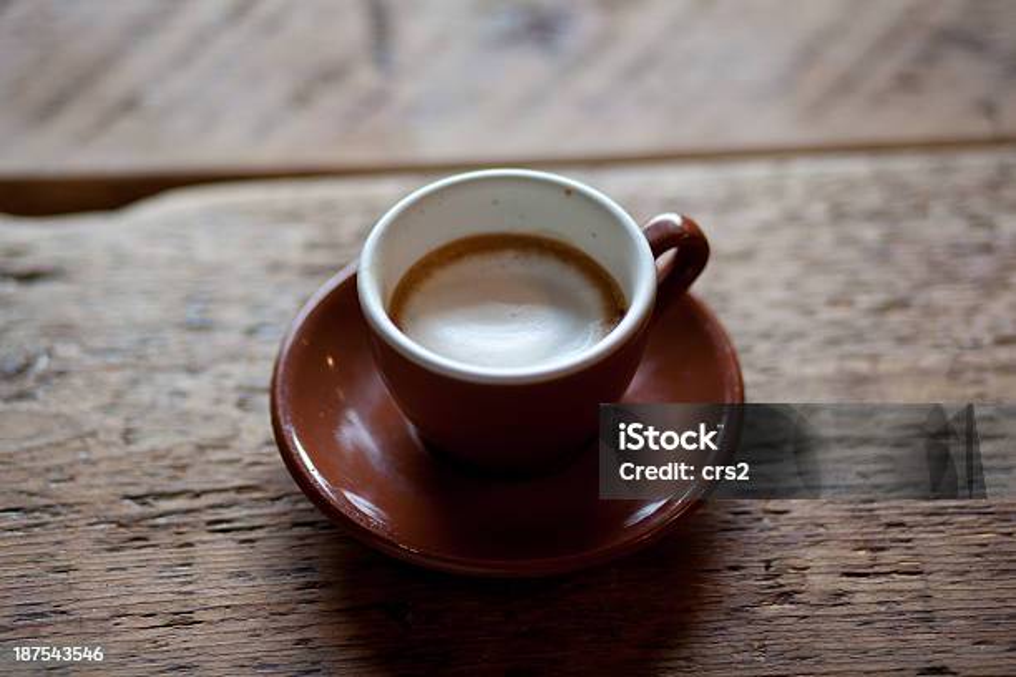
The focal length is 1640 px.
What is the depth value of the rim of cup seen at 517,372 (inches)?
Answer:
14.5 inches
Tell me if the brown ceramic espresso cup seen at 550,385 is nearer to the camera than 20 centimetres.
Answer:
No
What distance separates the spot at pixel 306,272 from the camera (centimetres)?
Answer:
46.9 centimetres
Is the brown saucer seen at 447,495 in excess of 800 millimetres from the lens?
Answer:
No
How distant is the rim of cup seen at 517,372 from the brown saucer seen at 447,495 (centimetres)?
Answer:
4.5 centimetres
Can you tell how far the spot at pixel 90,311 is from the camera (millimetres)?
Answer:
455 millimetres
